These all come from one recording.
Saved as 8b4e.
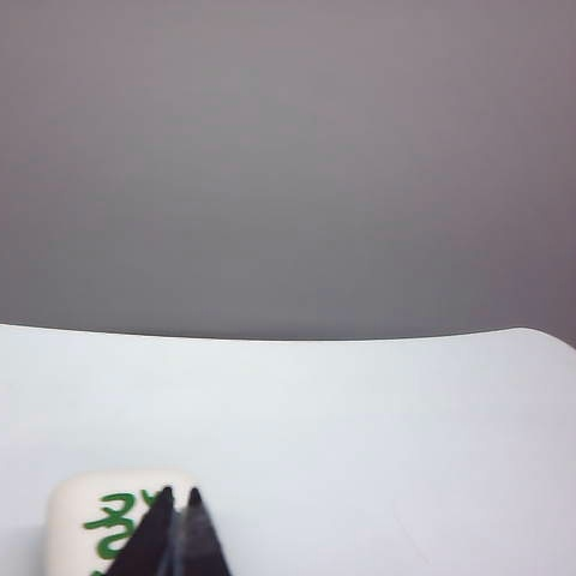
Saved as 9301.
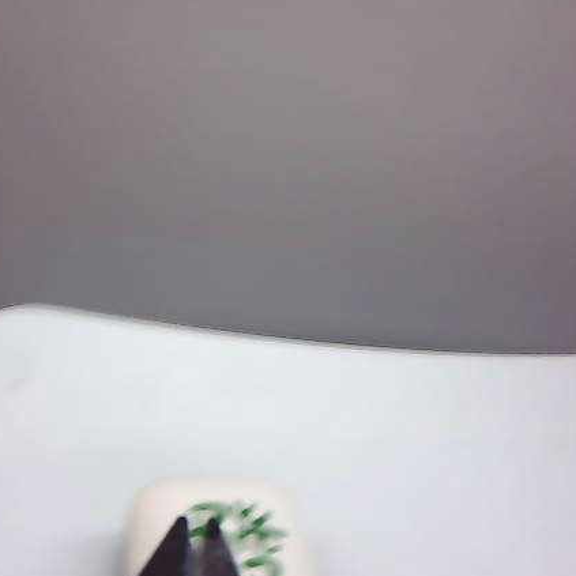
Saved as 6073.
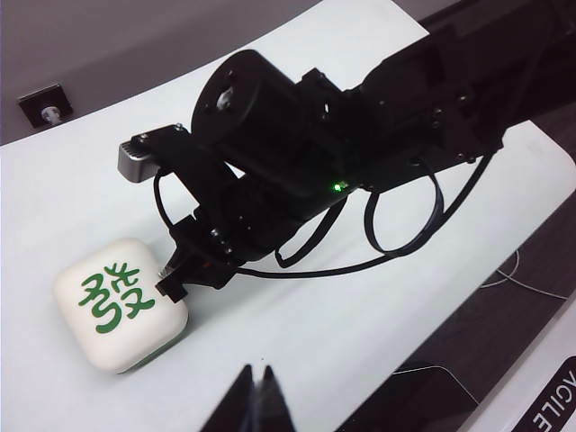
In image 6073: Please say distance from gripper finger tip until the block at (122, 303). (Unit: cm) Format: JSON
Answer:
{"answer_cm": 28.5}
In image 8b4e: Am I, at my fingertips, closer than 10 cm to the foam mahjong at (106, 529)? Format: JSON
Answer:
{"answer": false}
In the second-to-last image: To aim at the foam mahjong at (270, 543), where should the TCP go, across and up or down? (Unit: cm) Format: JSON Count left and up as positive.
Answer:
{"left_cm": -1.5, "up_cm": -15.7}
